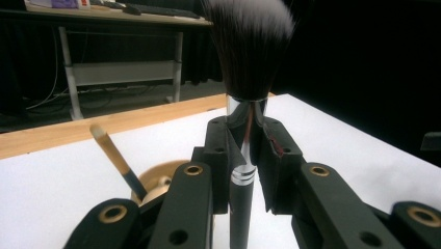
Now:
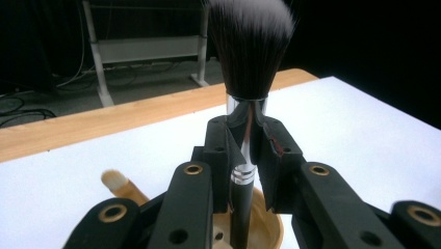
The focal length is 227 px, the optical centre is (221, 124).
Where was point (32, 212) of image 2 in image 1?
[14, 201]
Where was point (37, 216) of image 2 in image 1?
[19, 204]
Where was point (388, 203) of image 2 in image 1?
hidden
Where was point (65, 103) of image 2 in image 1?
[34, 126]
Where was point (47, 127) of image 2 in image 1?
[25, 136]
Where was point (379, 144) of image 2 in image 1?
[319, 146]
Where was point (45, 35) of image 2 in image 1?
[16, 58]
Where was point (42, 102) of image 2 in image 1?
[8, 125]
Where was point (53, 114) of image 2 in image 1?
hidden
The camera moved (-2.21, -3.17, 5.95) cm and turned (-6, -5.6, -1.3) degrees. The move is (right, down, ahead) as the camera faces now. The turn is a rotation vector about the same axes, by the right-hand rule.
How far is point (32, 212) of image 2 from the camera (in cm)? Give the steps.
Match in image 1: (14, 201)
Lens distortion: small
With the camera's turn undone = (14, 201) rotated by (6, 5.6, 1.3) degrees = (55, 167)
Disparity in y = 167 - 212 = -45 px
Pixels from centre = 167 - 124 = 43 px
Depth = (focal length × move down - pixels from centre × move ahead) / disparity = (227 × (-3.17) - 43 × 5.95) / (-45) = (-719.59 - 255.85) / (-45) = -975.44 / (-45) = 21.7 cm
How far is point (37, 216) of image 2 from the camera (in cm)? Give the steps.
Match in image 1: (19, 204)
Lens distortion: small
With the camera's turn undone = (19, 204) rotated by (6, 5.6, 1.3) degrees = (59, 169)
Disparity in y = 169 - 216 = -47 px
Pixels from centre = 169 - 124 = 45 px
Depth = (focal length × move down - pixels from centre × move ahead) / disparity = (227 × (-3.17) - 45 × 5.95) / (-47) = (-719.59 - 267.75) / (-47) = -987.34 / (-47) = 21.0 cm
